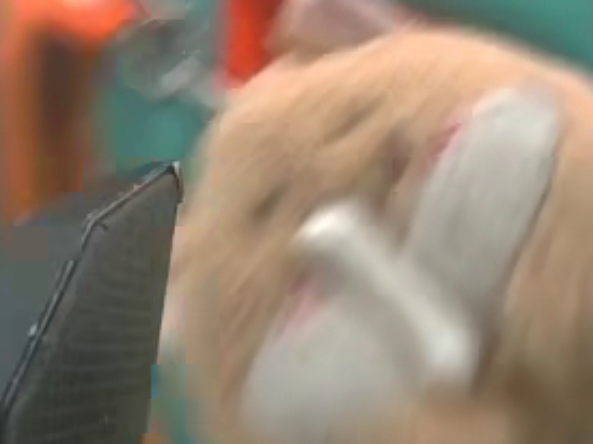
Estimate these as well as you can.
[request] Point to any toy.
[reply] [404, 272]
[request] Along the viewing direction, how far away is the point at [240, 369]?
[reply] About 0.099 metres.
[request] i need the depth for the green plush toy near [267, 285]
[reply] I don't see a green plush toy.
[request] Estimate the camera's range to the point at [473, 322].
[reply] About 0.093 metres.
